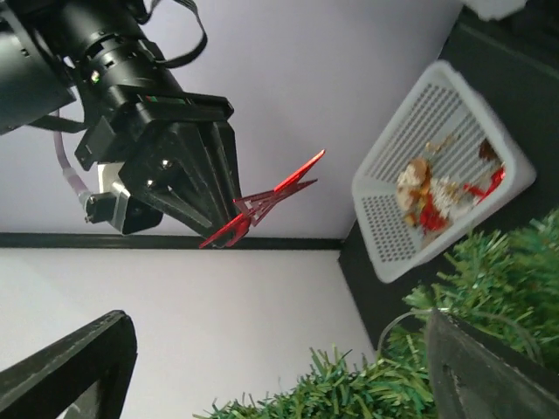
The distance from the camera to pixel (x=171, y=395) is 27.3in.
The distance from the camera to pixel (x=17, y=68) is 8.4in.
The distance from the camera to pixel (x=139, y=22) is 10.6in.
The distance from the camera to pixel (x=440, y=302) is 10.2in.
The distance from the camera to pixel (x=383, y=178) is 30.8in.
The distance from the camera to pixel (x=394, y=236) is 28.8in.
